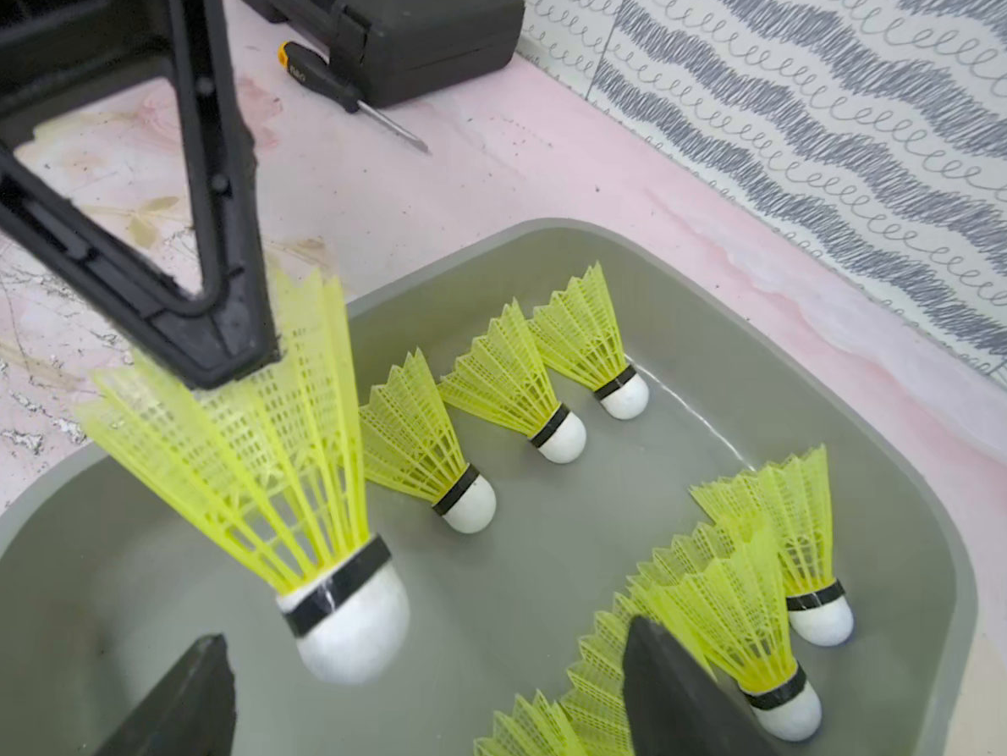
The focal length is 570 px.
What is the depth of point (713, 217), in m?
0.482
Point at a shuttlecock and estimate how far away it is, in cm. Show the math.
Pixel: (249, 452)
Opposite edges: (228, 384), (387, 665)
Size in pixels = √((387 - 228)² + (665 - 384)²) = 323 px
Real size ≈ 6.3 cm
Depth = focal length · real size / size in pixels = 570 · 6.3 / 323 = 11.1 cm
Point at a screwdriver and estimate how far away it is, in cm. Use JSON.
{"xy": [305, 64], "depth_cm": 47.7}
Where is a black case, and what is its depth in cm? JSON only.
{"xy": [407, 43], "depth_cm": 46.1}
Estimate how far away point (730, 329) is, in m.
0.309
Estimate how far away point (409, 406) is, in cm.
25.1
